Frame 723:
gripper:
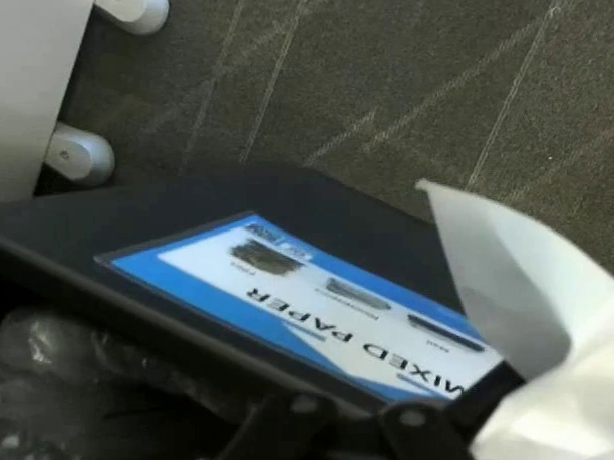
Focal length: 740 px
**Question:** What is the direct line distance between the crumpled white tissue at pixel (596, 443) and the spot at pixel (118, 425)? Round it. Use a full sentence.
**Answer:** The distance from the crumpled white tissue at pixel (596, 443) to the spot at pixel (118, 425) is 39 cm.

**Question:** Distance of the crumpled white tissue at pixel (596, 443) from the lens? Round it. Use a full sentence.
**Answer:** As far as I can tell, the crumpled white tissue at pixel (596, 443) is 13 cm from the camera.

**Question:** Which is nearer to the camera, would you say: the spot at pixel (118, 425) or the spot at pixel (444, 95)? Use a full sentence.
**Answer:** Looking at the spot at pixel (118, 425) and the spot at pixel (444, 95), the camera sits closer to the spot at pixel (118, 425).

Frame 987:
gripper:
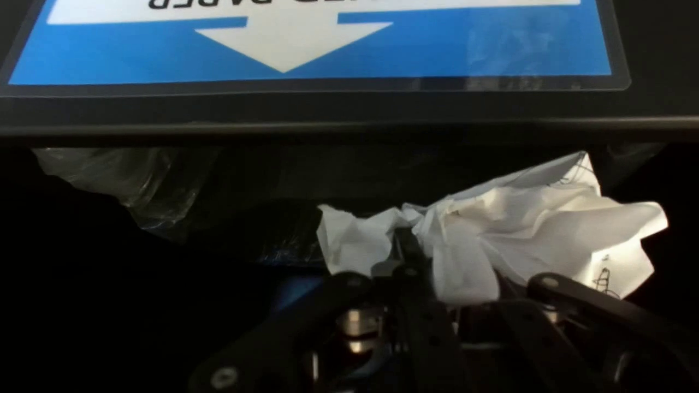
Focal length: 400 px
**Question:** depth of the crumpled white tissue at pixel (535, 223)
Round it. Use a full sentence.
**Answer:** The crumpled white tissue at pixel (535, 223) is at a depth of 15 cm.

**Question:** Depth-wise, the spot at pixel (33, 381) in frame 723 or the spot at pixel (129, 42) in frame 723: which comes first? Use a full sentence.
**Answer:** For the spot at pixel (33, 381) in frame 723 versus the spot at pixel (129, 42) in frame 723, closer to the camera is the spot at pixel (33, 381) in frame 723.

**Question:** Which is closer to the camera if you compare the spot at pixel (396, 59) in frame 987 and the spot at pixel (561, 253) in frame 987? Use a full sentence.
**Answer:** Between the spot at pixel (561, 253) in frame 987 and the spot at pixel (396, 59) in frame 987, the nearer to the camera turns out to be the spot at pixel (561, 253) in frame 987.

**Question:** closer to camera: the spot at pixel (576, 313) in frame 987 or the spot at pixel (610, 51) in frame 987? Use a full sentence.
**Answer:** Comparing the spot at pixel (576, 313) in frame 987 and the spot at pixel (610, 51) in frame 987, the smaller distance from the camera belongs to the spot at pixel (576, 313) in frame 987.

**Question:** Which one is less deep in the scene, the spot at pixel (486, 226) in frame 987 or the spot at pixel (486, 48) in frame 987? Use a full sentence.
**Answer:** Comparing the spot at pixel (486, 226) in frame 987 with the spot at pixel (486, 48) in frame 987, the nearer to the camera is the spot at pixel (486, 226) in frame 987.

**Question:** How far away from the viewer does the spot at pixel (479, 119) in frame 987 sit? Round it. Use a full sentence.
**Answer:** The depth of the spot at pixel (479, 119) in frame 987 is 17 cm.

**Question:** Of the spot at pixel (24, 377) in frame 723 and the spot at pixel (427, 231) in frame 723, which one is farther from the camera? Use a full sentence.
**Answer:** Between the spot at pixel (427, 231) in frame 723 and the spot at pixel (24, 377) in frame 723, the more distant from the lens is the spot at pixel (427, 231) in frame 723.

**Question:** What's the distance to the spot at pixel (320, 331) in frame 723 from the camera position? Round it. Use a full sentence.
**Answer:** Measured from the camera, the spot at pixel (320, 331) in frame 723 is 43 cm away.

